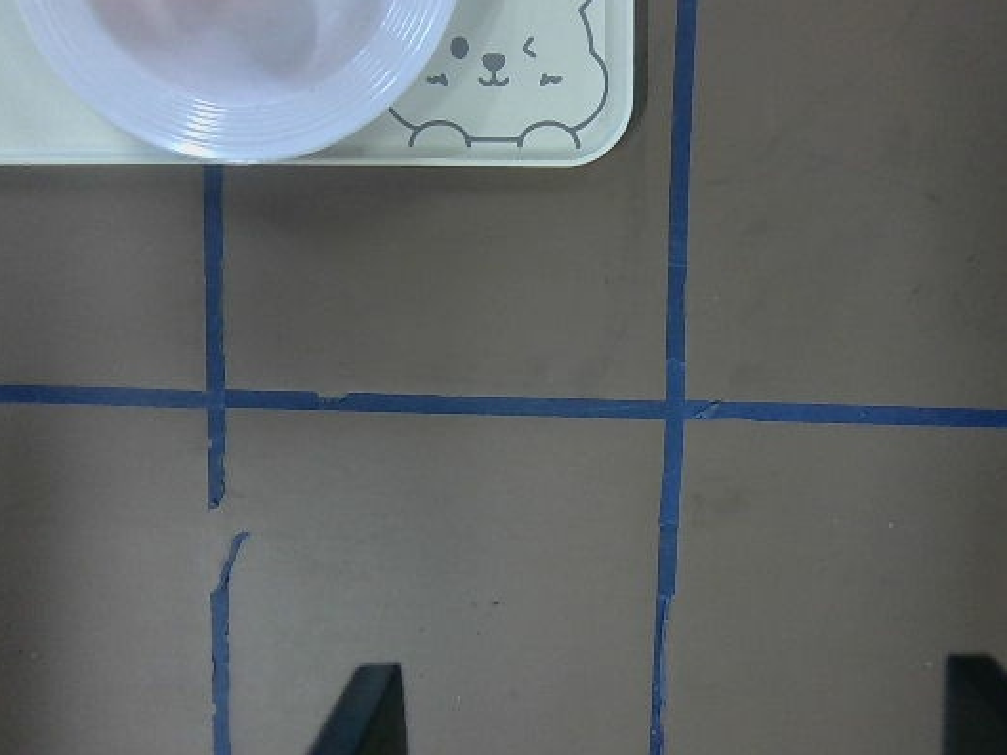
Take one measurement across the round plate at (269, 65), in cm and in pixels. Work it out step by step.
Physical size ≈ 20.0 cm
Opposite edges: (33, 32), (441, 32)
Apparent size = 441 - 33 = 408 px
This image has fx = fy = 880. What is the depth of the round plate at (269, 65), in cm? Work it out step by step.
Depth = focal length · physical size / apparent size = 880 · 20.0 / 408 = 43.1 cm
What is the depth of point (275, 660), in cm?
48.5
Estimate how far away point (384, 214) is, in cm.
46.0
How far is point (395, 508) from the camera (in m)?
0.475
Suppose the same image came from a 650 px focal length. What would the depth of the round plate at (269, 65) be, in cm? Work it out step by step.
Depth = focal length · physical size / apparent size = 650 · 20.0 / 408 = 31.9 cm
